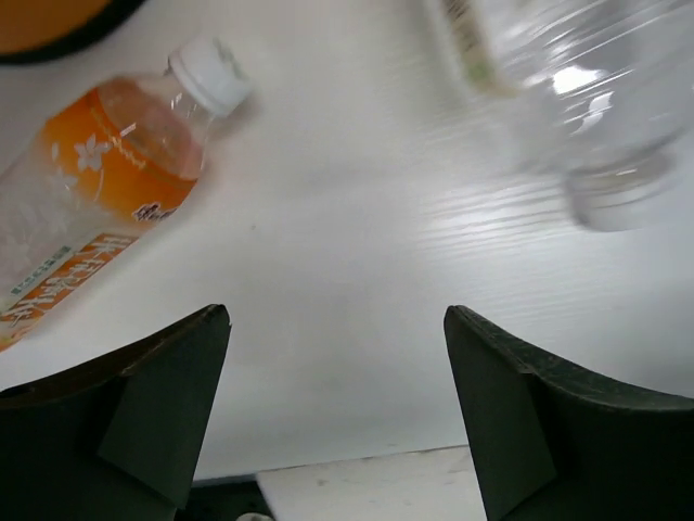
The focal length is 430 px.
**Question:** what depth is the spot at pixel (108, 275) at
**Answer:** 25.9 centimetres

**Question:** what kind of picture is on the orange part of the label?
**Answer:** there's a pale flower printed on it.

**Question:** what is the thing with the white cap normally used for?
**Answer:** it's used for holding a drink.

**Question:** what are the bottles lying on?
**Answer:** a white surface

